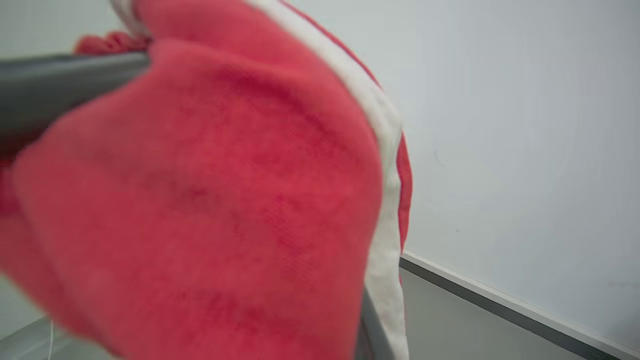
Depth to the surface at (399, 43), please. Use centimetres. Relative to the camera, the surface at (399, 43) sits at a depth of 49.8 cm.
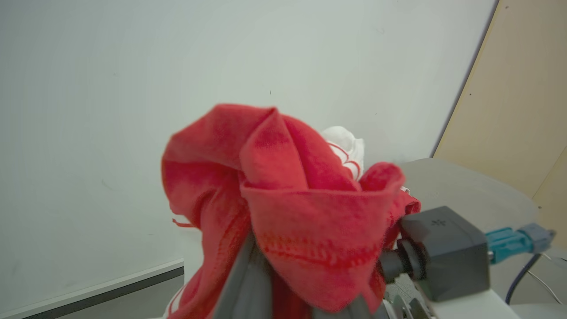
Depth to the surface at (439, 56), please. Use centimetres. Relative to the camera, the surface at (439, 56) sits at a depth of 107.5 cm.
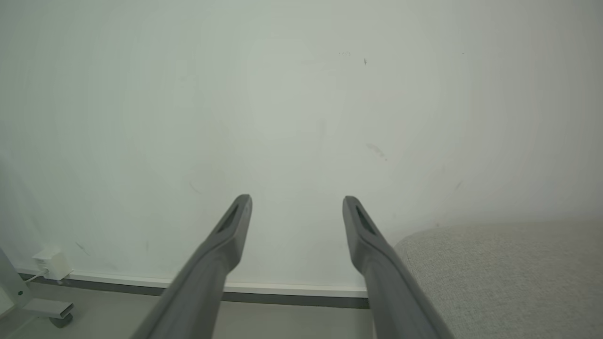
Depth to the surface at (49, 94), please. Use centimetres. Relative to the camera, the surface at (49, 94) sits at a depth of 52.9 cm.
